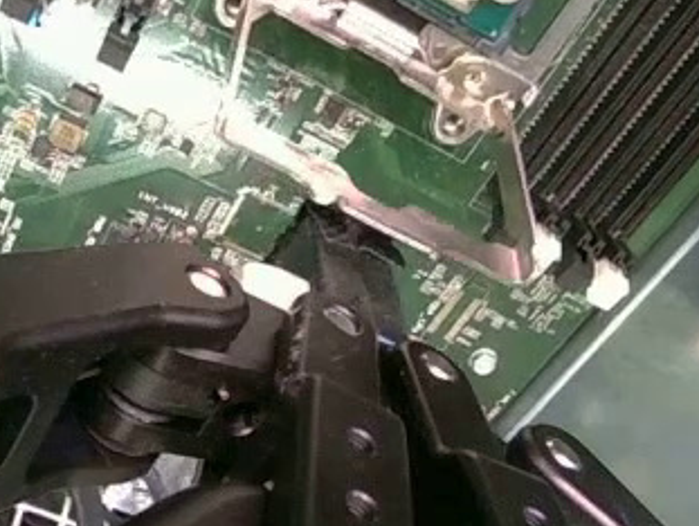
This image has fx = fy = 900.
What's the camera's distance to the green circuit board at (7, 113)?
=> ~199 mm
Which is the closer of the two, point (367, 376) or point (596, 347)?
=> point (367, 376)
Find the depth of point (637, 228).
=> ~223 mm
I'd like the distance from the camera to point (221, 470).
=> ~109 mm
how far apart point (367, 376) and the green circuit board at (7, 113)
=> ~125 mm
